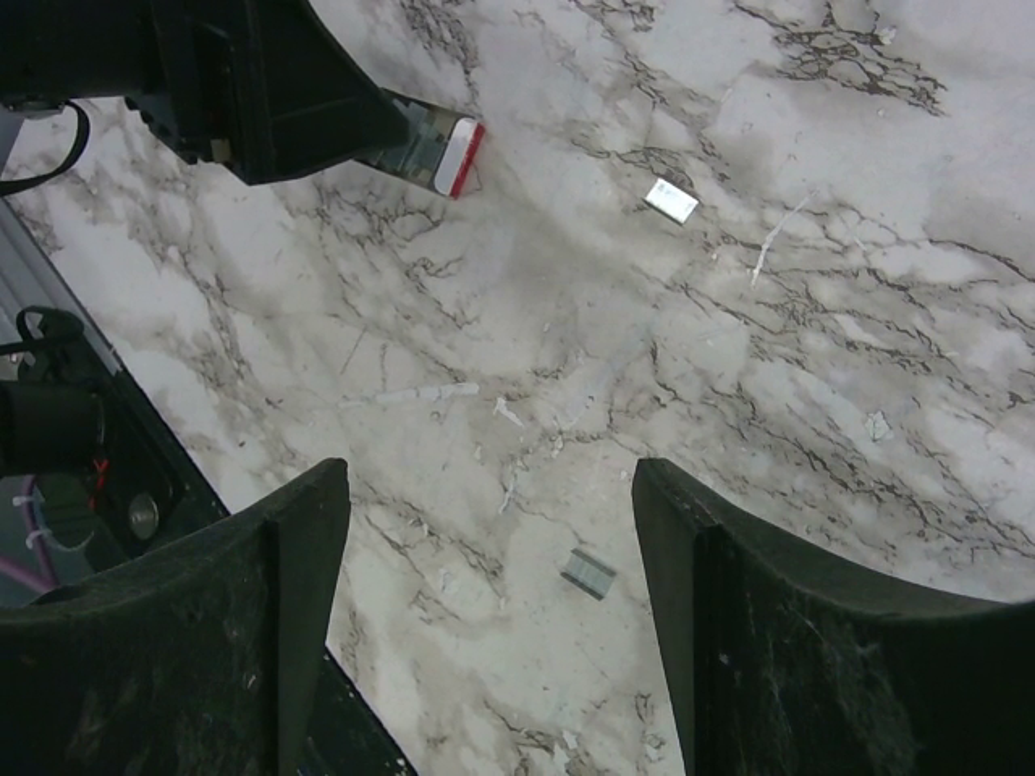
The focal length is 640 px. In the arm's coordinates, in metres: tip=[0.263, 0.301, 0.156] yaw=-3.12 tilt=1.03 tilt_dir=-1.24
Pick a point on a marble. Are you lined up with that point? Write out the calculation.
Marble: pixel (511, 340)
Spot straight below the gripper: (650, 454)
Error right in the picture ≈ -0.065 m
Error up in the picture ≈ 0.054 m
Picture right, in the arm's axes = (cos(yaw), sin(yaw)) = (cos(-3.12), sin(-3.12)) = (-1.000, -0.022)
Picture up, in the arm's axes = (-sin(yaw), cos(yaw)) = (0.022, -1.000)
Move = error right * picture right + error up * picture up = -0.065 * (-1.000, -0.022) + 0.054 * (0.022, -1.000) = (0.066, -0.053) m
Goal = tip + move = (0.263, 0.301) + (0.066, -0.053) = (0.329, 0.248) m
Length of the move = sqrt(0.066^2 + (-0.053)^2) = 0.085 m
Lined up (within 0.02 m)? 0.085 >= 0.02, so no
